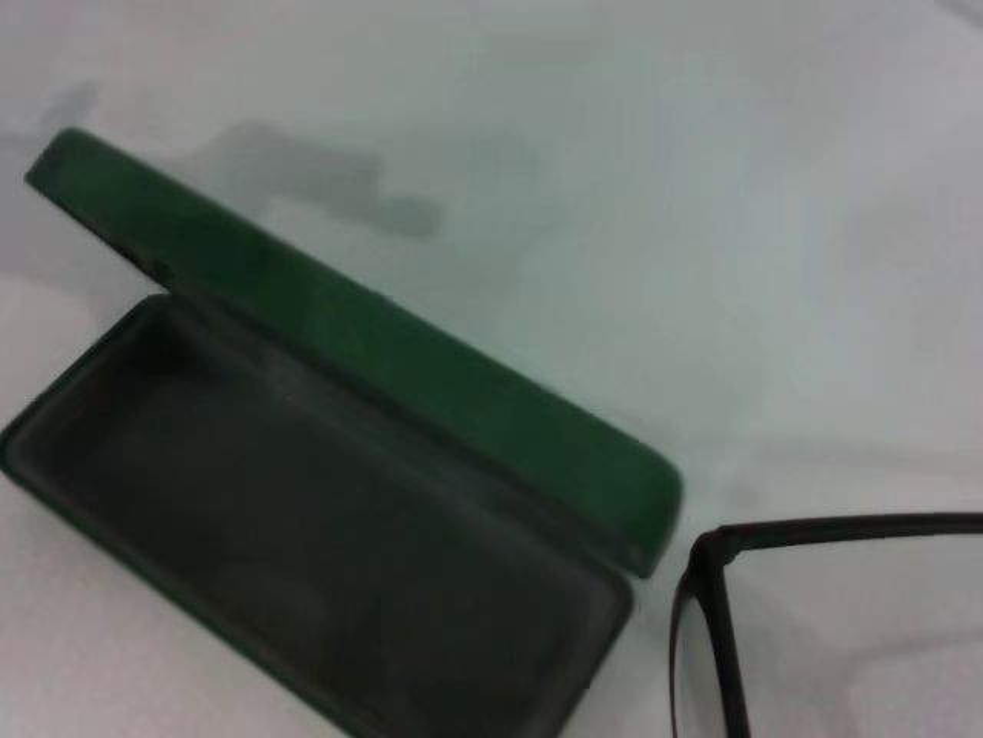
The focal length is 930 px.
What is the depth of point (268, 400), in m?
0.275
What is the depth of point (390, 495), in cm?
26.1
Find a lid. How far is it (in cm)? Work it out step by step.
Pixel: (203, 252)
Edges: (49, 147), (670, 530)
Size in pixels = √((670 − 49)² + (530 − 147)²) = 730 px
Actual size ≈ 16.5 cm
Distance from the camera = focal length × actual size ÷ size in pixels = 930 × 16.5 ÷ 730 = 21.0 cm
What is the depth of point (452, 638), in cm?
24.2
